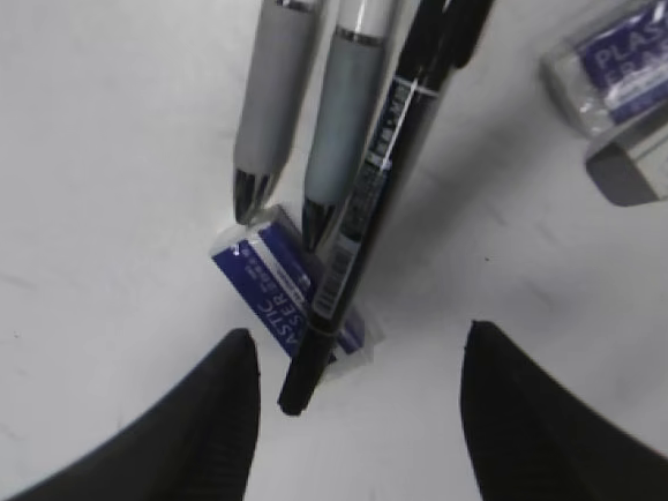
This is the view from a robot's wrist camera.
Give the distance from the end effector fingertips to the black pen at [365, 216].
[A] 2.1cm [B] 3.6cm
[B]

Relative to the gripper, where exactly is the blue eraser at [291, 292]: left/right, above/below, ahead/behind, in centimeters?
1.8cm left, 0.3cm up, 3.0cm forward

